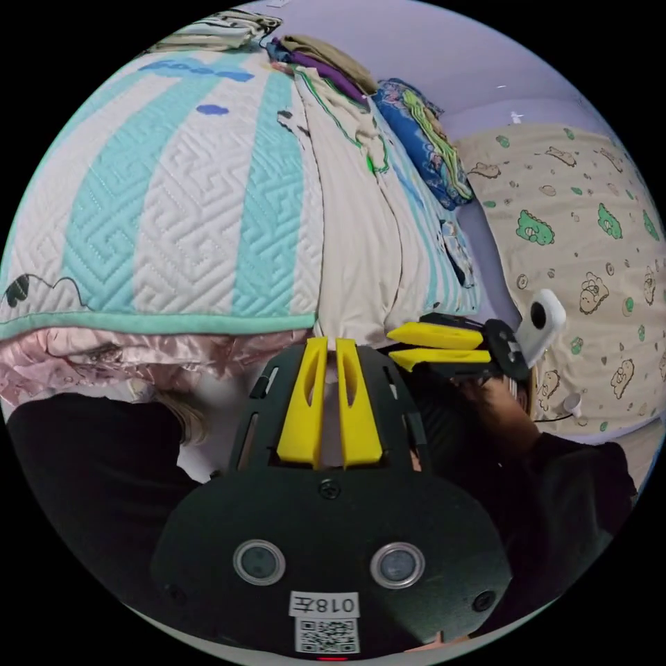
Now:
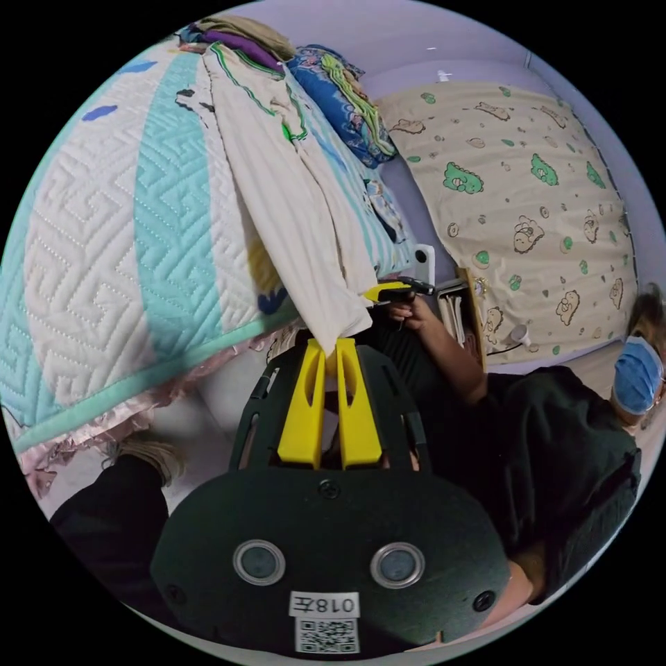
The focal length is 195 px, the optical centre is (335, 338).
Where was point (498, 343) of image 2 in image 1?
[549, 410]
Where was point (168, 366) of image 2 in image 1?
[238, 322]
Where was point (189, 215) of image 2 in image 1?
[284, 214]
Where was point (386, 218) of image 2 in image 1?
[457, 260]
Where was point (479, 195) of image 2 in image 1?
[550, 247]
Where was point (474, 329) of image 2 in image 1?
[528, 389]
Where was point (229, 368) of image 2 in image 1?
hidden
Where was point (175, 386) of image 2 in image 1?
[235, 347]
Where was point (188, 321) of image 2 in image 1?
[265, 292]
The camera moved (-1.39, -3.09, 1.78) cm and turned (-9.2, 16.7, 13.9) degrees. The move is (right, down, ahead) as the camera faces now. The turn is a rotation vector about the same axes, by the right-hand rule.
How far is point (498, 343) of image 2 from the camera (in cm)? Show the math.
In image 1: (549, 410)
Lens distortion: too large to triangulate
Estimated depth ≈ 95.6 cm
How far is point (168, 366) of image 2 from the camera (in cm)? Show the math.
In image 1: (238, 322)
Lens distortion: too large to triangulate
Estimated depth ≈ 10.6 cm
